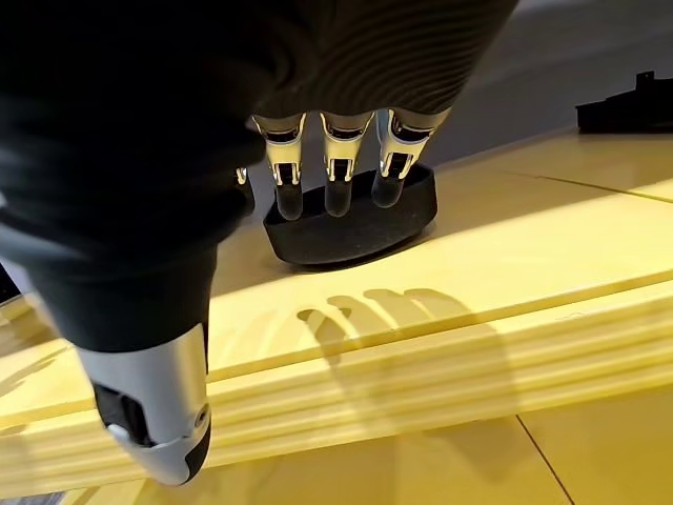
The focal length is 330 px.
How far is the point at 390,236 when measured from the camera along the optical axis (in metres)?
0.255

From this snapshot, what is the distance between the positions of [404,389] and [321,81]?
12.3 cm

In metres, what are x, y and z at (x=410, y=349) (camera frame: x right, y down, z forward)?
(0.038, 0.035, 0.142)

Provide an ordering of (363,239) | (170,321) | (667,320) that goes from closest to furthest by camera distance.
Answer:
(170,321) < (667,320) < (363,239)

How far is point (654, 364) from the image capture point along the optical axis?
0.133 meters

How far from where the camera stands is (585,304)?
135 mm

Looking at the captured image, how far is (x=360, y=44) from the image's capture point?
6.7 cm

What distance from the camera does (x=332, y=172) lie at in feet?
0.550

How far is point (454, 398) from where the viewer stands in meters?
0.145

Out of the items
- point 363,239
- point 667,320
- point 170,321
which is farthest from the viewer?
point 363,239

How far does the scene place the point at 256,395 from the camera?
0.153m

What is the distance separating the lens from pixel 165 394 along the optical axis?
0.073m

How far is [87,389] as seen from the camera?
181 millimetres

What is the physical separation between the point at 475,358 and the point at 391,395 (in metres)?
0.039

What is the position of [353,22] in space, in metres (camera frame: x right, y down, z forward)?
(0.006, -0.045, 0.061)

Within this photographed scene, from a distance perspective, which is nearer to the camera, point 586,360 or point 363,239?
point 586,360

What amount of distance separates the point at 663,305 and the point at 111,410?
0.608 feet

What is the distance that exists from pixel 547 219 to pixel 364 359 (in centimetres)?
16.9

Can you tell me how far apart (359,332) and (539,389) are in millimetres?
79

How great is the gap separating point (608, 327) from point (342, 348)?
106 millimetres

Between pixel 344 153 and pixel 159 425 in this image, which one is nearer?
pixel 159 425

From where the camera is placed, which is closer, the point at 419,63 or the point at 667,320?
the point at 419,63

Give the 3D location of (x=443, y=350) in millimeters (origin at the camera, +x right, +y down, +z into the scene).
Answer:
(51, 34, 139)
